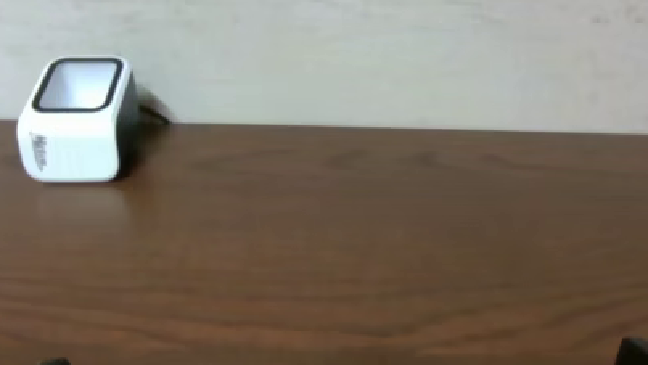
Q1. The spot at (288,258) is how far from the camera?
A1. roughly 39.5 cm

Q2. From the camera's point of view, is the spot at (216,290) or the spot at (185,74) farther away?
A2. the spot at (185,74)

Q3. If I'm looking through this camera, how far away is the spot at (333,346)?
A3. roughly 31.7 cm

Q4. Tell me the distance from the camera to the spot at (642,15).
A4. roughly 54.8 cm

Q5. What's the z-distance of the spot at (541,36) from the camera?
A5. roughly 56.2 cm

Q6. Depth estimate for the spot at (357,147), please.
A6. roughly 56.7 cm

